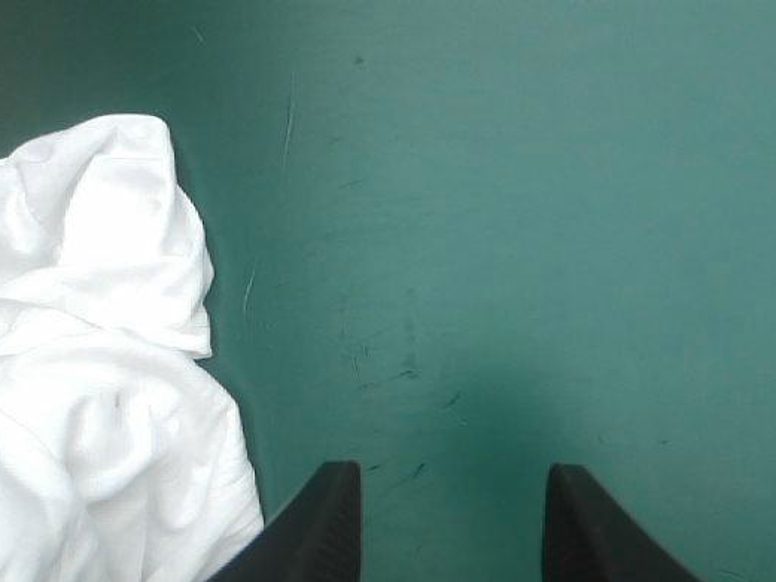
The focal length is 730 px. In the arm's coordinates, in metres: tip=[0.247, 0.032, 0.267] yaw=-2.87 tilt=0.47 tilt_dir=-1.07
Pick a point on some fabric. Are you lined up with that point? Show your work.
Fabric: pixel (112, 491)
Where the gripper would land: (495, 442)
Error right in the picture: about -0.151 m
Error up in the picture: about -0.020 m
Picture right, in the arm's axes = (cos(yaw), sin(yaw)) = (cos(-2.87), sin(-2.87)) = (-0.963, -0.268)
Picture up, in the arm's axes = (-sin(yaw), cos(yaw)) = (0.268, -0.963)
Move = error right * picture right + error up * picture up = -0.151 * (-0.963, -0.268) + (-0.020) * (0.268, -0.963) = (0.140, 0.060) m
Goal = tip + move = (0.247, 0.032) + (0.140, 0.060) = (0.387, 0.092) m
Length of the move = sqrt(0.140^2 + 0.060^2) = 0.152 m
Lined up (within 0.02 m)? 0.152 >= 0.02, so no
